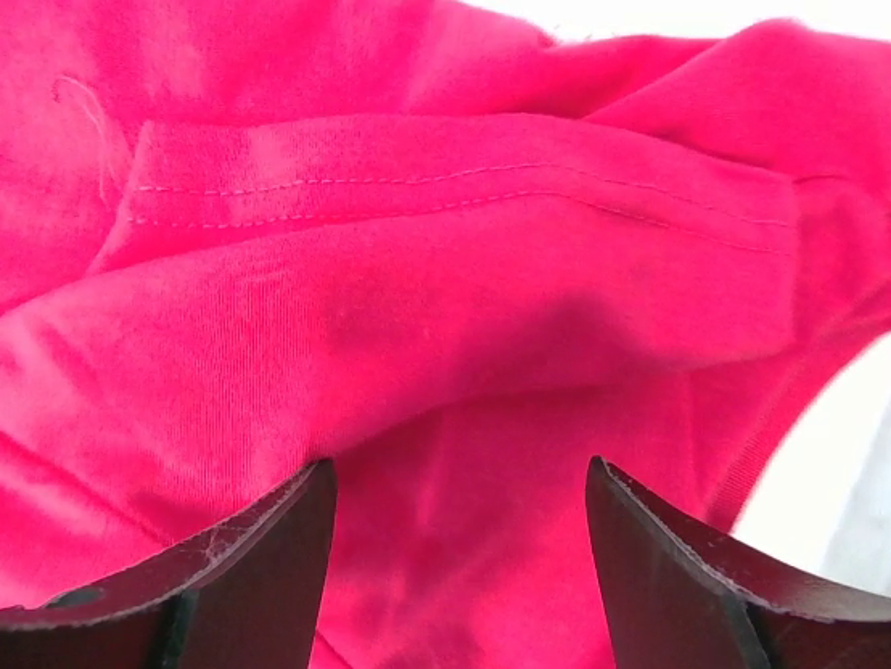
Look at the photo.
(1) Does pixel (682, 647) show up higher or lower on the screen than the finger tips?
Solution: lower
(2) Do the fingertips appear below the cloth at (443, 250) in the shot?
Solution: yes
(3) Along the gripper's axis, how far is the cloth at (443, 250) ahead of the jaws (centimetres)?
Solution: 3.1 cm
